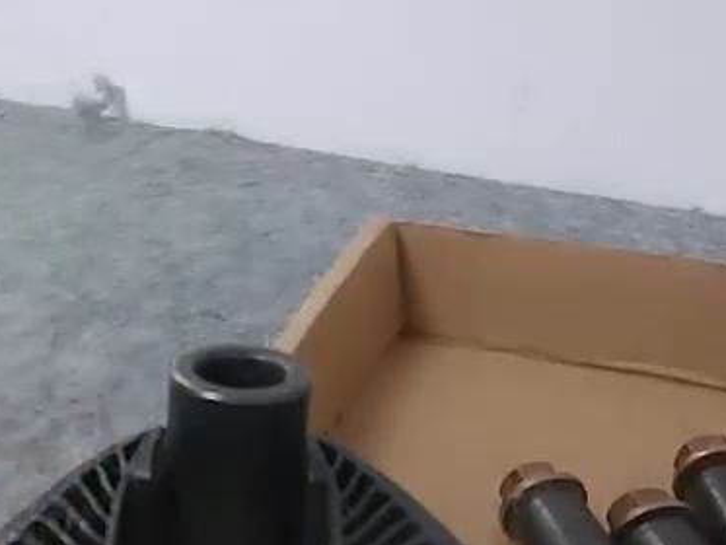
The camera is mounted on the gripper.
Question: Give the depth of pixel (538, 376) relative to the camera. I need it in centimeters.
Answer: Somewhere near 27.0 centimeters.

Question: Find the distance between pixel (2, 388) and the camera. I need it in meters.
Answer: Roughly 0.262 meters from the viewpoint.

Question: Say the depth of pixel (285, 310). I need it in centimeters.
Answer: It's about 30.4 centimeters away.

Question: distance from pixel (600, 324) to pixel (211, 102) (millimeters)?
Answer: About 261 millimeters.

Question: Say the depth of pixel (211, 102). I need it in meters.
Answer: Maybe 0.455 meters.

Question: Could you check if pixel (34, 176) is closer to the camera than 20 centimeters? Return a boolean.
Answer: False

